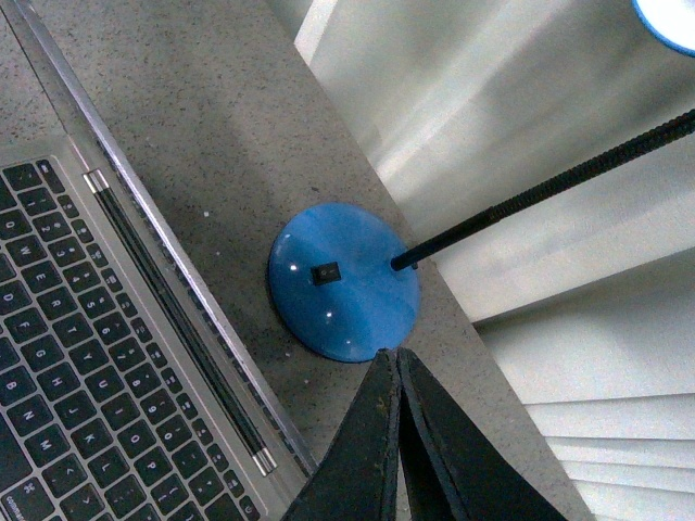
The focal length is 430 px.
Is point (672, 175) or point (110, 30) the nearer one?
point (672, 175)

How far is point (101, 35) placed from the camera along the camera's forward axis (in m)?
0.350

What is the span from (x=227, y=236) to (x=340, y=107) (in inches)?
8.83

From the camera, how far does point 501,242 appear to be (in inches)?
14.60

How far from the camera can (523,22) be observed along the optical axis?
0.282 m

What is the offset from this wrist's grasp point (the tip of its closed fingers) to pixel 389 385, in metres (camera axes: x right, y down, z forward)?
(0.000, 0.001, -0.017)

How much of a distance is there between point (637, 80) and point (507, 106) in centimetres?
8.1

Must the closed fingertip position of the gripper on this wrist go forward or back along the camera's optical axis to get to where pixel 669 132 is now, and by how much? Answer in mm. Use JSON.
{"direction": "forward", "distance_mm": 103}

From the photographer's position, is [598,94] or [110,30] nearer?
[598,94]

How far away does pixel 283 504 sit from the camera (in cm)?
28.1

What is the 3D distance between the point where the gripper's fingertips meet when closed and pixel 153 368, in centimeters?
22.0

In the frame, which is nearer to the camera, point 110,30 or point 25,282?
point 25,282

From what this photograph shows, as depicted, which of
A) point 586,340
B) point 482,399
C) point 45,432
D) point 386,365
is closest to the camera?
point 386,365

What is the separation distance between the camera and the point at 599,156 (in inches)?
9.01

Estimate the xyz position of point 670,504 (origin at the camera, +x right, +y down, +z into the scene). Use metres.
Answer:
(0.263, 0.195, 0.350)

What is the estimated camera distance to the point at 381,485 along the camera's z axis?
6.1 cm

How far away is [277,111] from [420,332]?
247mm

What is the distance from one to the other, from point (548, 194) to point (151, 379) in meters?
0.267

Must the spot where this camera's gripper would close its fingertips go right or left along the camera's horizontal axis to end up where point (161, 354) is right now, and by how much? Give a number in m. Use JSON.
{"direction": "left", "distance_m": 0.128}

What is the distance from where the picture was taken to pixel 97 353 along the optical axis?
0.260 m

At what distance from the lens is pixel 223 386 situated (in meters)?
0.290

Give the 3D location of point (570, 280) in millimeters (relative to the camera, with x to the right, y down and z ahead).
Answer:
(174, 12, 335)

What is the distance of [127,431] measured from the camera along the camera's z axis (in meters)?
0.253

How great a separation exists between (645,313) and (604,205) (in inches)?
3.59

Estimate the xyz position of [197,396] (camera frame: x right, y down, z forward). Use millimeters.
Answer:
(-98, 85, 279)

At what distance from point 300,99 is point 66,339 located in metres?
0.296

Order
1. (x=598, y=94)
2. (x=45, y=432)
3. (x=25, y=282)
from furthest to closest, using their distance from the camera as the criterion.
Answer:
(x=598, y=94) > (x=25, y=282) > (x=45, y=432)
